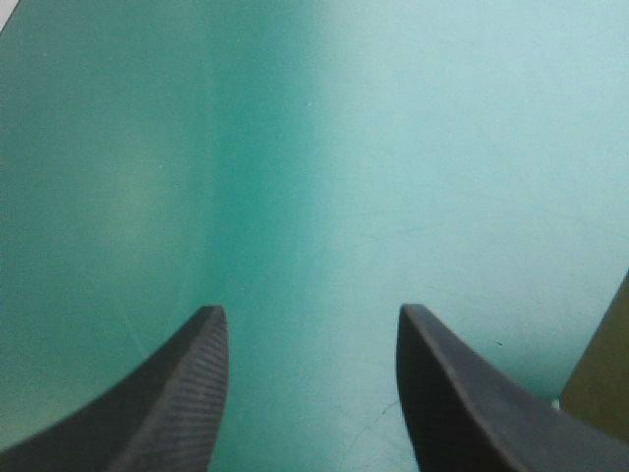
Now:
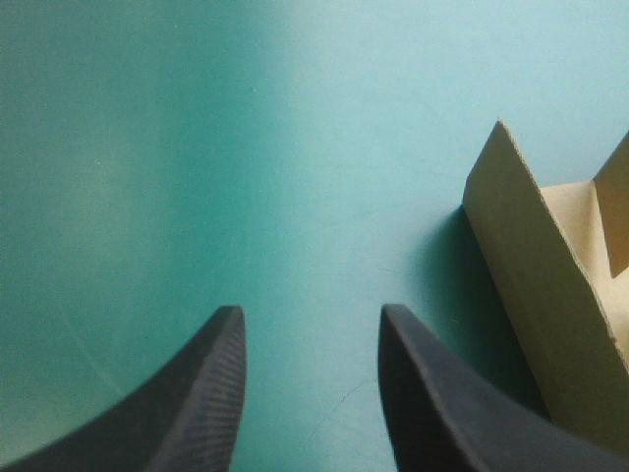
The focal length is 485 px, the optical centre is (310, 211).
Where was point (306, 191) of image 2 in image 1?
[354, 204]
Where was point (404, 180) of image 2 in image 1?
[452, 199]
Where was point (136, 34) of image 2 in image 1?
[197, 45]
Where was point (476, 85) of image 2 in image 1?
[527, 108]
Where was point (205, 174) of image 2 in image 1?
[258, 182]
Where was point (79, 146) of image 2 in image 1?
[140, 148]
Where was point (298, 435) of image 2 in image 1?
[339, 444]
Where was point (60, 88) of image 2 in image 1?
[124, 93]
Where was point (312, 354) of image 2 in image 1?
[355, 365]
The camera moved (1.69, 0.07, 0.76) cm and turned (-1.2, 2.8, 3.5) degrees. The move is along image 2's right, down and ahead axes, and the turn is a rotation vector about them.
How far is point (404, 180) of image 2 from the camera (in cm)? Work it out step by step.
In image 1: (452, 199)
Lens distortion: small
Corrected for the turn = (452, 199) rotated by (1.2, -2.8, -3.5) degrees = (425, 181)
Disparity in x = 425 - 404 = 21 px
Pixels from centre = 425 - 310 = 115 px
Depth = (focal length × move right - pixels from centre × move ahead) / disparity = (485 × 1.69 - 115 × 0.76) / 21 = (819.65 - 87.4) / 21 = 732.25 / 21 = 34.9 cm
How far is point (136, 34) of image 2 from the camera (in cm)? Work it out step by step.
In image 1: (197, 45)
Lens distortion: small
Corrected for the turn = (197, 45) rotated by (1.2, -2.8, -3.5) degrees = (160, 39)
Disparity in x = 160 - 136 = 24 px
Pixels from centre = 160 - 310 = -150 px
Depth = (focal length × move right - pixels from centre × move ahead) / disparity = (485 × 1.69 - (-150) × 0.76) / 24 = (819.65 - (-114)) / 24 = 933.65 / 24 = 38.9 cm
